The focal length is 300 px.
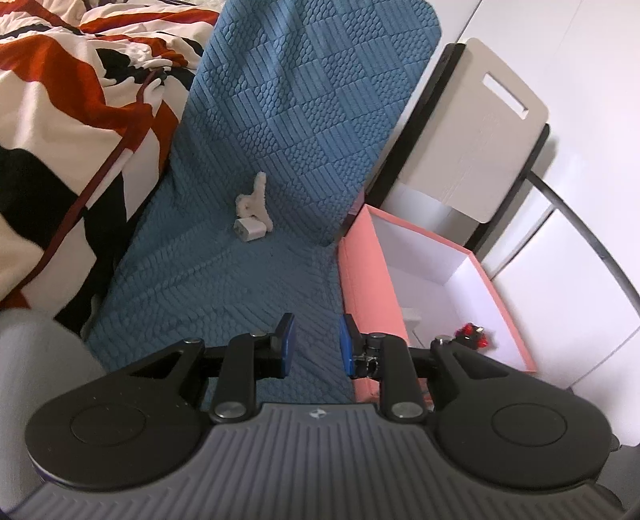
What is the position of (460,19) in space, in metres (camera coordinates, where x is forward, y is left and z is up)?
(1.055, -0.750, 1.201)

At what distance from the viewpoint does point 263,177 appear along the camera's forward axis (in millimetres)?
511

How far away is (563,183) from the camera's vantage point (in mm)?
530

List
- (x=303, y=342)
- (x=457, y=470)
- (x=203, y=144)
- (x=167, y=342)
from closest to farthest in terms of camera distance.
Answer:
(x=457, y=470) < (x=167, y=342) < (x=303, y=342) < (x=203, y=144)

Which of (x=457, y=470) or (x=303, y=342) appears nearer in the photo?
(x=457, y=470)

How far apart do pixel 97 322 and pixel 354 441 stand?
36.4 cm

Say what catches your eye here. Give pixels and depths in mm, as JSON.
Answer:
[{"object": "small white charger cube", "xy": [250, 231], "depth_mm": 512}, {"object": "open pink box", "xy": [359, 280], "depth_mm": 476}, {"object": "blue quilted seat cover", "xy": [248, 280], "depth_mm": 457}]

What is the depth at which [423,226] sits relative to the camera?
43.69 inches

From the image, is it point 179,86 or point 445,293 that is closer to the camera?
point 179,86

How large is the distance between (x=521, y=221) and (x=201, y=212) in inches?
29.36

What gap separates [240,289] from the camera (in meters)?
0.435

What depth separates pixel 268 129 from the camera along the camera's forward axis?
47.0cm

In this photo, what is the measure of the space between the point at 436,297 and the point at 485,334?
0.158m

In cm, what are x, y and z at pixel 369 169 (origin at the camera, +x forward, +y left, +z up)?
(52.8, -9.7, 14.6)

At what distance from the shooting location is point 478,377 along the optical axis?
0.232ft

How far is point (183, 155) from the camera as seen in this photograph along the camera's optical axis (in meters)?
0.461

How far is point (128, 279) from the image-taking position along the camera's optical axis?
346 mm

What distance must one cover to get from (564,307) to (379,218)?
0.471 m
